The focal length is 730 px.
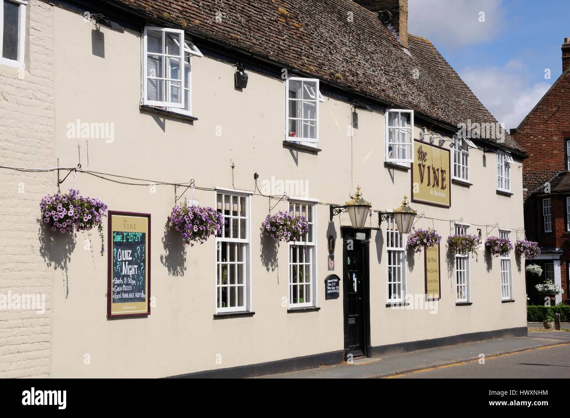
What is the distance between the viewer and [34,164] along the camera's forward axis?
384 inches

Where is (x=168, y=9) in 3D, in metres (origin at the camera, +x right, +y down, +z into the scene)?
(-1.98, -3.38, 12.44)

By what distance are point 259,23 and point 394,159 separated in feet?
16.8

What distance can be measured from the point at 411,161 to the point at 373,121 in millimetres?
1406

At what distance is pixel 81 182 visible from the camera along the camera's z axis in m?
10.4

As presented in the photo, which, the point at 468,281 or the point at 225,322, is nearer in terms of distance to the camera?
the point at 225,322

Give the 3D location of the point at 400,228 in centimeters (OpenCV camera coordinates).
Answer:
(278, 47, 1762)

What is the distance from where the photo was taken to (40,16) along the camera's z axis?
32.7 ft

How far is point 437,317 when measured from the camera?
19891mm

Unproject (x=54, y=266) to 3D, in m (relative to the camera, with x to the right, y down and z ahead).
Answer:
(-3.11, 0.78, 9.93)

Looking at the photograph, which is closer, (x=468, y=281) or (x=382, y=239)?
(x=382, y=239)

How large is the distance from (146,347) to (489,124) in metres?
17.2

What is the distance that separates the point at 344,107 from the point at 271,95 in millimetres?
2690

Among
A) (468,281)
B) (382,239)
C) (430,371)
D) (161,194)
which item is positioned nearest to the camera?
(161,194)

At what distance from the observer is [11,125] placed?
9.52 meters

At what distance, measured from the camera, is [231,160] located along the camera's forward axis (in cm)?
1333

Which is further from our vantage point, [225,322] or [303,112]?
[303,112]

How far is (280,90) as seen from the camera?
14734 millimetres

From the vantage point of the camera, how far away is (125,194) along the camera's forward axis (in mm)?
11180

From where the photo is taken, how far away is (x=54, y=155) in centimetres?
1005

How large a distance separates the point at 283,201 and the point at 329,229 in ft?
6.08

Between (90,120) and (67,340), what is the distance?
3144 mm

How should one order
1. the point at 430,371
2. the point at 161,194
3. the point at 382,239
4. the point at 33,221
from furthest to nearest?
the point at 382,239 → the point at 430,371 → the point at 161,194 → the point at 33,221
